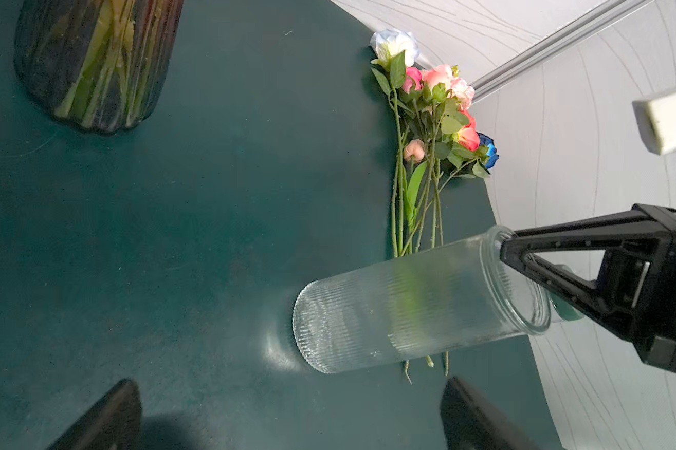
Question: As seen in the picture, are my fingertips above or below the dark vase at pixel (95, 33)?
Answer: below

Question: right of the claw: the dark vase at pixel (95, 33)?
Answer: no

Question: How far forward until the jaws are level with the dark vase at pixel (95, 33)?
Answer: 17.8 cm

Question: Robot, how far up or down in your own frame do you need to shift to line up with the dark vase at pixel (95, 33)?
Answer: up by 8.1 cm

